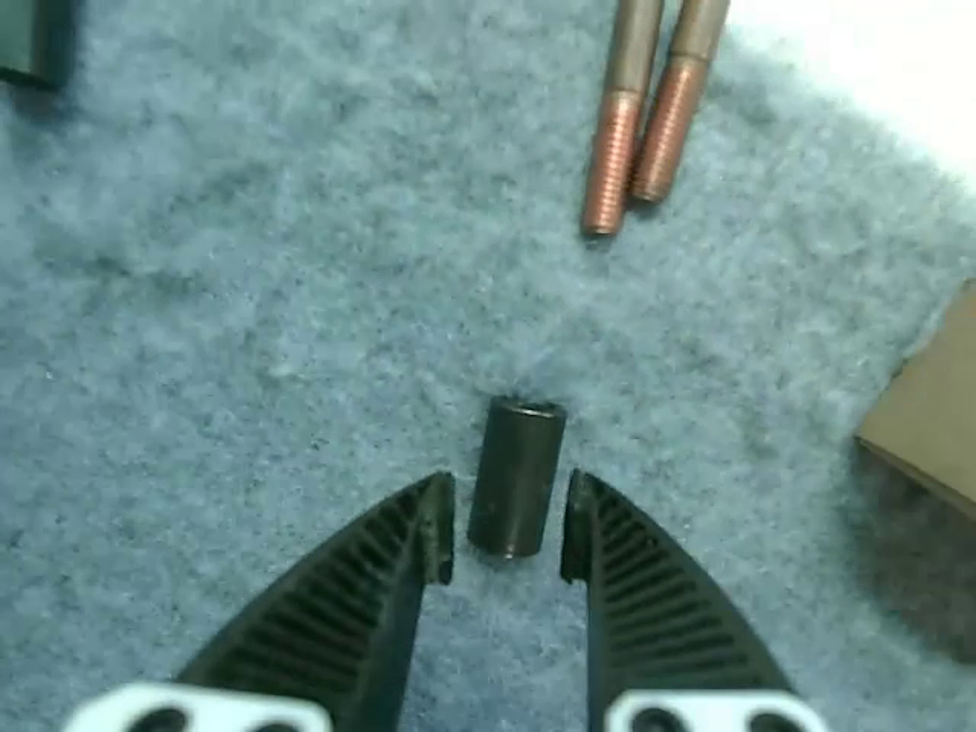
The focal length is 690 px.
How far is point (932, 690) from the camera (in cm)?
17.2
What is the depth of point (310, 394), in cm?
16.3
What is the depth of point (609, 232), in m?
0.152
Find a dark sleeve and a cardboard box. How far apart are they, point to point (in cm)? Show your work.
Dark sleeve: pixel (517, 473), depth: about 15.0 cm
Cardboard box: pixel (932, 421), depth: about 13.9 cm
Offset across the image: about 8.4 cm
Depth offset = 15.0 - 13.9 = 1.1 cm
Distance = sqrt(offset across the image^2 + depth offset^2) = sqrt(8.4^2 + 1.1^2) = 8.5 cm
